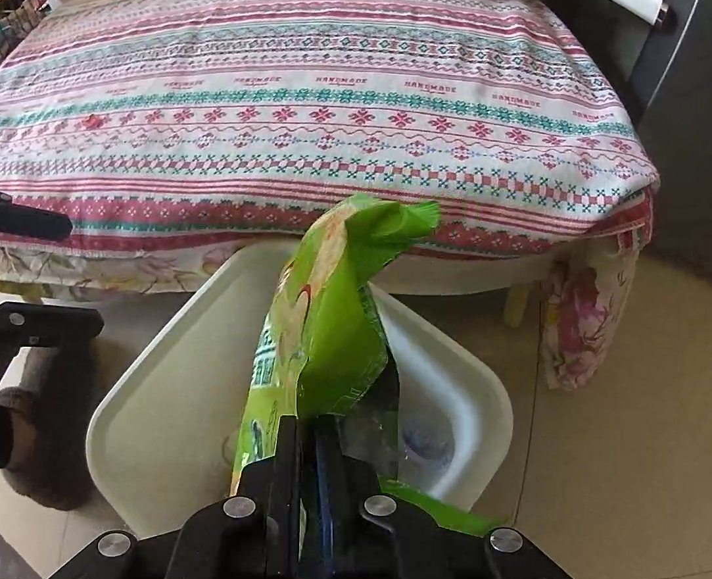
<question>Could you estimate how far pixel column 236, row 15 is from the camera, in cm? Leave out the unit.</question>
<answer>36.2</answer>
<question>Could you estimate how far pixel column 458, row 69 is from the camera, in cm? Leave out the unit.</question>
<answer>29.9</answer>
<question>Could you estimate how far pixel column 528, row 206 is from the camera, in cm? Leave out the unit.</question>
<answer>23.5</answer>
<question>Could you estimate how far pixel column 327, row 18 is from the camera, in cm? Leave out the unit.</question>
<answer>34.5</answer>
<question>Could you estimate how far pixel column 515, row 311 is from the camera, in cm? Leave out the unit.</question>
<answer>50.6</answer>
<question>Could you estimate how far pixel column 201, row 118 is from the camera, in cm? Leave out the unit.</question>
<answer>27.8</answer>
